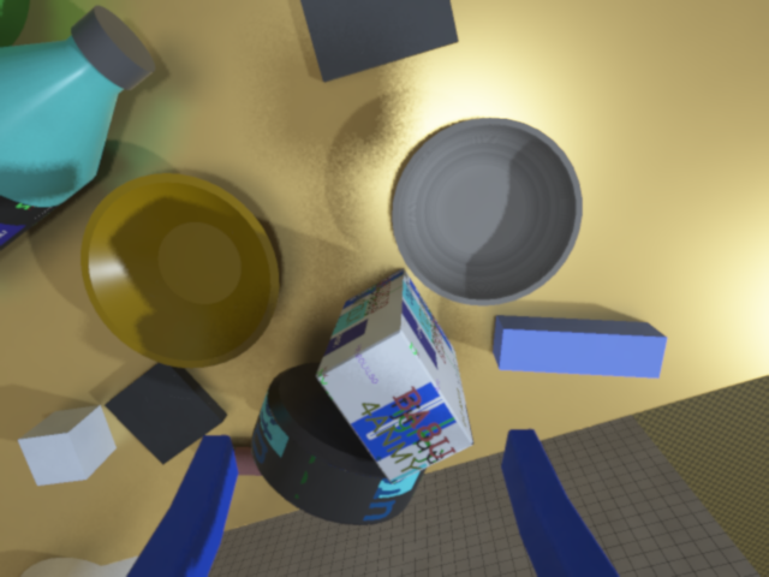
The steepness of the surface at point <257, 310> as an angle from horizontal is 48 degrees.
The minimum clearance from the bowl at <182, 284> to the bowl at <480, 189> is 5.8 centimetres.
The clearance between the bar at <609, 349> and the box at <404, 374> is 2.1 centimetres.
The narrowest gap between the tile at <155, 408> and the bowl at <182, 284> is 1.8 centimetres.
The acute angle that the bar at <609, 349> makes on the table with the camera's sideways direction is 2 degrees.
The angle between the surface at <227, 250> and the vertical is 89 degrees.
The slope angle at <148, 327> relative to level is 48 degrees.
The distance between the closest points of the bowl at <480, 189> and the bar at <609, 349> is 1.4 centimetres.
